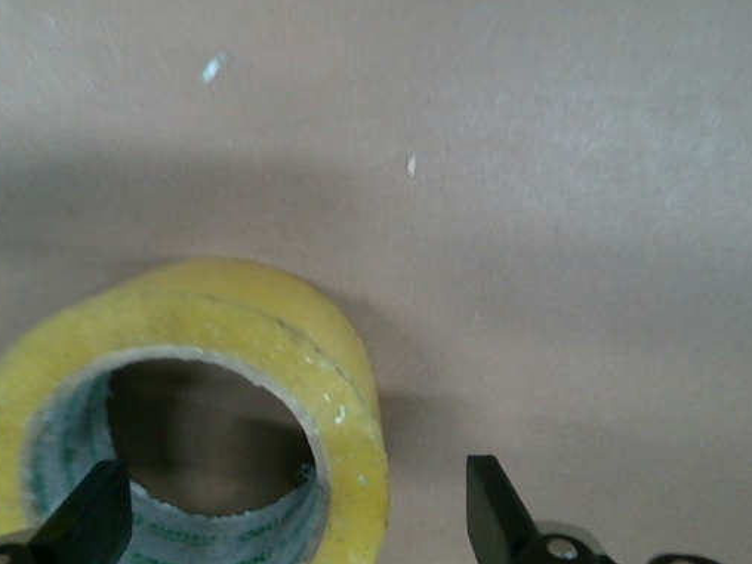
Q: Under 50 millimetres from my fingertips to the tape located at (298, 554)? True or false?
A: true
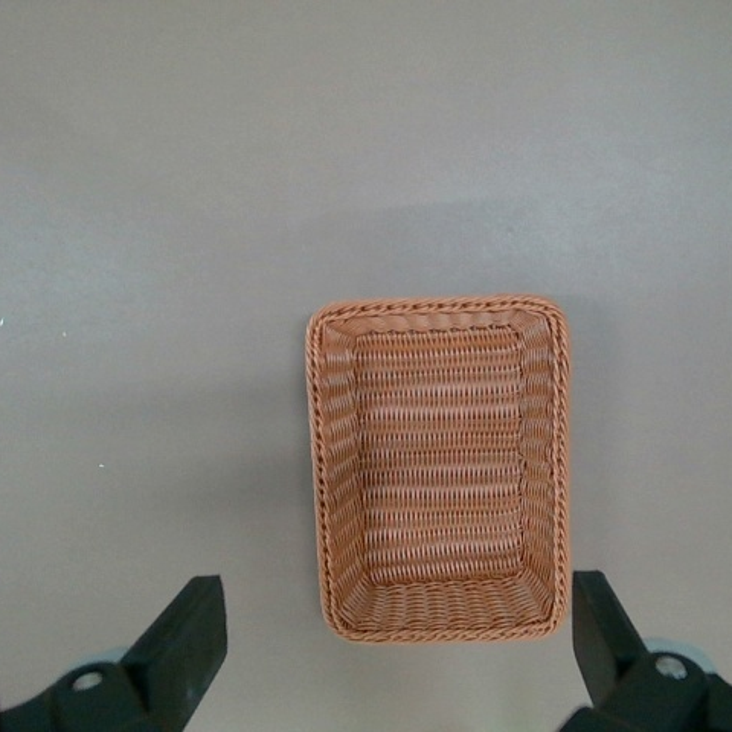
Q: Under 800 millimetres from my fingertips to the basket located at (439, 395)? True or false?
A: true
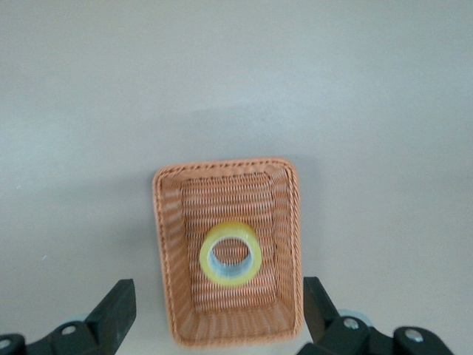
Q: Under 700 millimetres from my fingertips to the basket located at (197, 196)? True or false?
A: true
